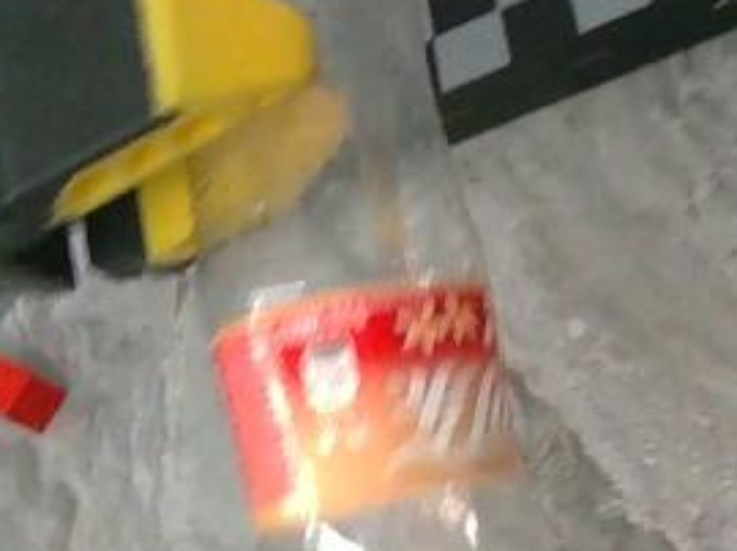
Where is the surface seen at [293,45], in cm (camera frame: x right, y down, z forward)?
(-1.5, -4.9, 24.2)

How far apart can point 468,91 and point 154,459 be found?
0.268m

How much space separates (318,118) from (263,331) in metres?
0.053

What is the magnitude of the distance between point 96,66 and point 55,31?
0.034ft

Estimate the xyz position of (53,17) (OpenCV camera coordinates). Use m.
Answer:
(-0.060, -0.049, 0.227)

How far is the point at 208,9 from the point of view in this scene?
0.231 meters

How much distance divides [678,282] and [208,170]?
1.016 ft

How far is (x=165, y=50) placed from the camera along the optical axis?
0.734ft

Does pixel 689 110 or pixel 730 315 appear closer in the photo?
pixel 730 315

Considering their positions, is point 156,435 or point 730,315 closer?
point 730,315

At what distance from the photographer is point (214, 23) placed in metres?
0.230

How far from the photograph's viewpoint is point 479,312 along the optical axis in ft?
0.779

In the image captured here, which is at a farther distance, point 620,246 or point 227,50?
point 620,246

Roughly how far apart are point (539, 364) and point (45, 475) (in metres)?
0.314

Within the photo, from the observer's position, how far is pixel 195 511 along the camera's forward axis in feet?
1.915

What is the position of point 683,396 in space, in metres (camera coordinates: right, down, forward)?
(0.144, 0.055, 0.472)

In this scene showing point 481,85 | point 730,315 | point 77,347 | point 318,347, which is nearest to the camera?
point 318,347

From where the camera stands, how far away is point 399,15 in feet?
0.884

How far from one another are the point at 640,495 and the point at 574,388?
0.214ft

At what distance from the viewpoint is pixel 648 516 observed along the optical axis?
452mm

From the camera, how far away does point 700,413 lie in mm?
463

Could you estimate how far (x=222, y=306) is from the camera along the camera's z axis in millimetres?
238

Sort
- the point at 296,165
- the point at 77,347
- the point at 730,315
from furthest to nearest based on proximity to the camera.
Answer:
the point at 77,347, the point at 730,315, the point at 296,165
